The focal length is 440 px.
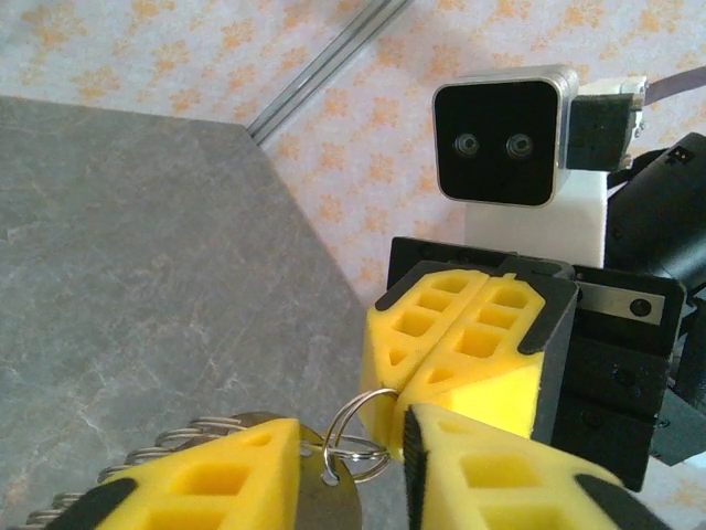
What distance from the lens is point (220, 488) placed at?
7.2 centimetres

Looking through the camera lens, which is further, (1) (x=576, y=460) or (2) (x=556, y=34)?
(2) (x=556, y=34)

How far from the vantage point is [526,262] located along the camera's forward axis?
144 millimetres

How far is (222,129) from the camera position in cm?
73.1

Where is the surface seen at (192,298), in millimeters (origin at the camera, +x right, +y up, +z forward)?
(-176, -37, 490)

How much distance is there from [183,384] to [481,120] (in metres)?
0.39

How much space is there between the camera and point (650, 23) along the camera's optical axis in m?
0.57

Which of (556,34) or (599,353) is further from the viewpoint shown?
(556,34)

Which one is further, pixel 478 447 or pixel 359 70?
pixel 359 70

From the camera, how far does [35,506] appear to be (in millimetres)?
291

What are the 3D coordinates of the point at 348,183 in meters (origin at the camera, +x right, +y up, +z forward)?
(0.001, 0.150, 0.796)

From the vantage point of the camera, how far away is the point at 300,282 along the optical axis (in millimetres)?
673

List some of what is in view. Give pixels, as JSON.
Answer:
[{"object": "wire keyring", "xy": [353, 444]}]

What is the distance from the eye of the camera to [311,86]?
2.494 feet

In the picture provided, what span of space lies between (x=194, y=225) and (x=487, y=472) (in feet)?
1.77

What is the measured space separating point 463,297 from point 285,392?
434mm

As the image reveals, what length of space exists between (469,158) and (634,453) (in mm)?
109

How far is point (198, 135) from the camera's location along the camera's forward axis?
2.190 ft
